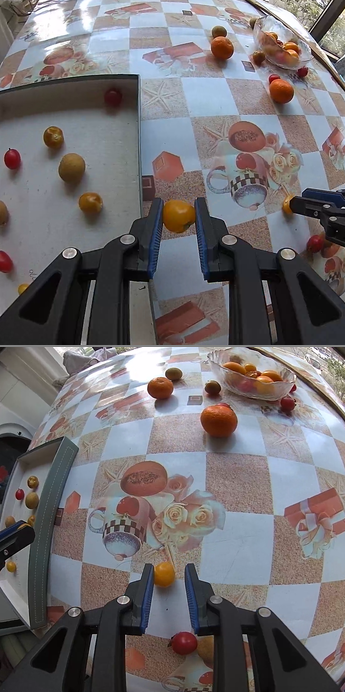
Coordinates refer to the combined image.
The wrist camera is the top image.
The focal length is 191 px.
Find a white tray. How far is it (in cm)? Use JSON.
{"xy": [53, 236], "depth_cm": 14.2}
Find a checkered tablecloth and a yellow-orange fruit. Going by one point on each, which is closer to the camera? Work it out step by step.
Checkered tablecloth: pixel (208, 103), depth ~ 23.1 cm
Yellow-orange fruit: pixel (178, 216), depth ~ 11.0 cm
Depths: 11.0 < 23.1
Closer to the camera: yellow-orange fruit
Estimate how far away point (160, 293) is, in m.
0.146
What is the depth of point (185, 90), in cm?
23.3
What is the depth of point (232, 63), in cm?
27.0
